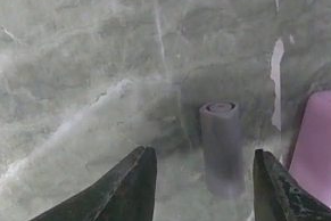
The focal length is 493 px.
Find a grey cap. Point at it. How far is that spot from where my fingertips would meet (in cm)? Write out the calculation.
Where the fingertips would meet: pixel (204, 158), depth ≈ 14.9 cm
Grey cap: pixel (222, 148), depth ≈ 15.7 cm
Ahead = object depth - fingertip depth = 15.7 - 14.9 = 0.8 cm
Right of the fingertips ≈ 0.5 cm
Down from the fingertips ≈ -0.2 cm
Straight-line distance = √(ahead² + right² + down²) = √(0.8² + 0.5² + (-0.2)²) = 1.0 cm
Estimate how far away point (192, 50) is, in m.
0.149
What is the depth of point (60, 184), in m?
0.156
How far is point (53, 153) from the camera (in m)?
0.152
